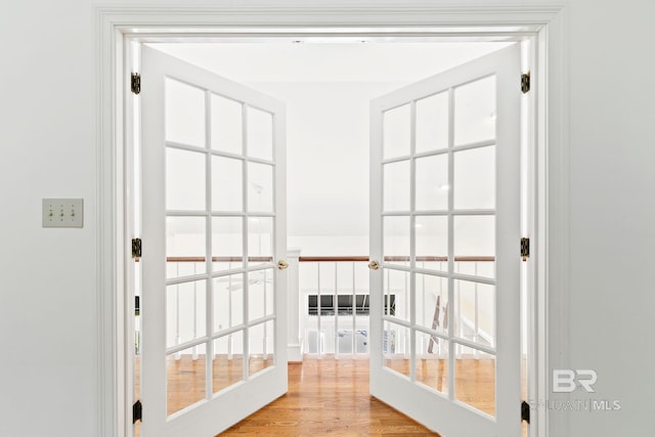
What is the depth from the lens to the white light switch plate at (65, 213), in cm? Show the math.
Edge pixels: (41, 213), (83, 213)
Actual size across the line of sight: about 16.4 cm
Size in the image = 83 - 41 = 42 px
Focal length: about 320 px
Distance from the camera = focal length * actual size / size in the image = 320 * 16.4 / 42 = 125.0 cm
